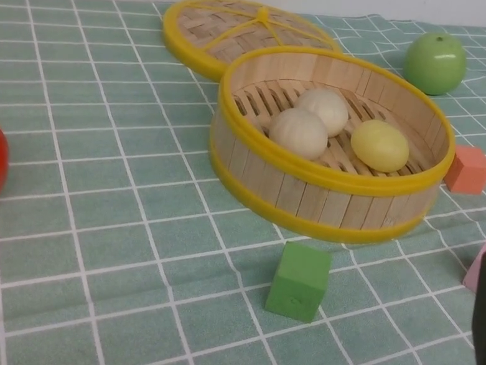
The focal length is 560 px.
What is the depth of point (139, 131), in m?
0.495
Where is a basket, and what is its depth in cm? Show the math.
Position in the image: (339, 202)
Edge pixels: (216, 111), (441, 181)
Apparent size = sqrt((441 - 216)**2 + (181 - 111)**2) = 236 px
Actual size ~ 19.5 cm
Depth = focal length * actual size / apparent size = 560 * 19.5 / 236 = 46.3 cm
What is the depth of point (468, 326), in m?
0.417
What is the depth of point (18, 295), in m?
0.337
